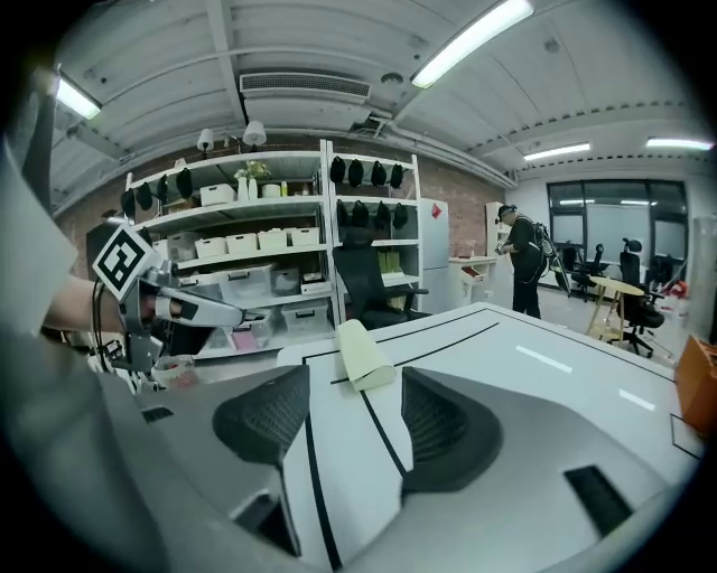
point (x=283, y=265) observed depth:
1.9 m
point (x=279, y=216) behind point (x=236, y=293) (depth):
0.6 m
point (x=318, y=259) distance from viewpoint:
2.0 m
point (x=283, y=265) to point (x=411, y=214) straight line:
1.6 m
